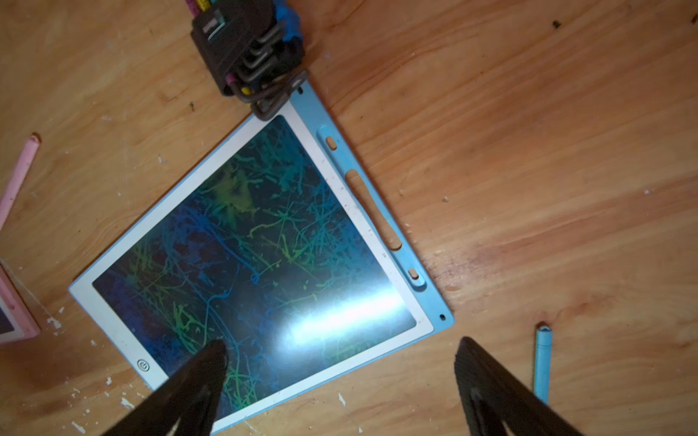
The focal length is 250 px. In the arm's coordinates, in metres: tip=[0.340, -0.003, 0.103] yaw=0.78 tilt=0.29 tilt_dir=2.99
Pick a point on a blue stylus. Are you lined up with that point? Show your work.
Blue stylus: pixel (542, 362)
Where the gripper would land: (364, 262)
Error right in the image ~ 0.125 m
Error up in the image ~ -0.059 m
Image right, in the arm's axes = (cos(yaw), sin(yaw)) = (cos(0.78), sin(0.78)) = (0.711, 0.703)
Image up, in the arm's axes = (-sin(yaw), cos(yaw)) = (-0.703, 0.711)
Move = error right * image right + error up * image up = 0.125 * (0.711, 0.703) + (-0.059) * (-0.703, 0.711) = (0.130, 0.046) m
New position = tip + move = (0.340, -0.003) + (0.130, 0.046) = (0.470, 0.043) m
Length of the move = sqrt(0.130**2 + 0.046**2) = 0.138 m
Lined up (within 0.02 m)? 0.138 >= 0.02, so no
